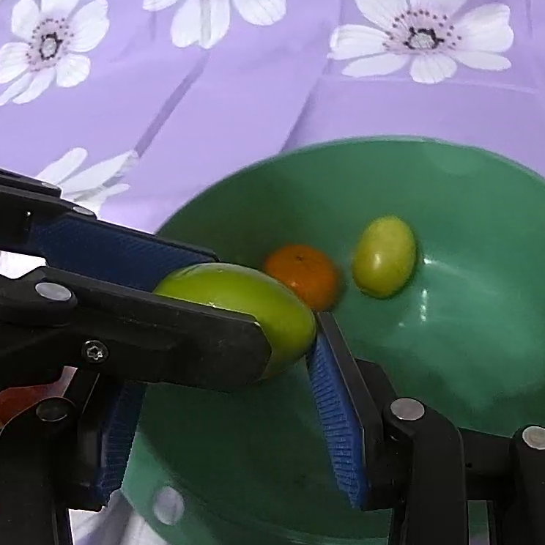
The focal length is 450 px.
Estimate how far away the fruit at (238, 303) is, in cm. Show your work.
Actual size ≈ 3.6 cm
Endpoints: (189, 266), (304, 353)
Size in the image = sqrt((304 - 189)^2 + (353 - 266)^2) = 144 px
Distance = focal length * actual size / size in the image = 450 * 3.6 / 144 = 11.2 cm
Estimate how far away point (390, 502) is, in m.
0.062
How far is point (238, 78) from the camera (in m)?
0.528
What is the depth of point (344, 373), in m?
0.087
